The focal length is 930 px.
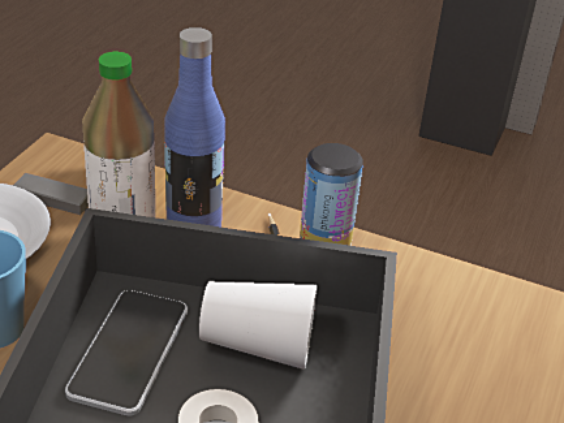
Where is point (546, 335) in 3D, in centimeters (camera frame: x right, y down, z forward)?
(25.1, 11.8, 90.8)

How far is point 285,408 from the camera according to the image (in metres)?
0.809

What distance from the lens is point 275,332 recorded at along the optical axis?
0.804 metres

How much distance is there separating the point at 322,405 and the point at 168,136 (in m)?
0.298

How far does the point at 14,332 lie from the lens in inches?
33.18

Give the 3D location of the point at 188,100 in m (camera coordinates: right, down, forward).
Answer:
(-0.090, -0.106, 0.883)

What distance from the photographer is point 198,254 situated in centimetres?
89.8

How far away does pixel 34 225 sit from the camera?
3.165 ft

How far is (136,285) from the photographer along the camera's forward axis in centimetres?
91.8

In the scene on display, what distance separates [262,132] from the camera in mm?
2755

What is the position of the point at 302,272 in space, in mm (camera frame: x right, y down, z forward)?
(20, 58, 893)

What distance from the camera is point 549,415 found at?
2.717ft

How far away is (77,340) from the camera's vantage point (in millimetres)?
854
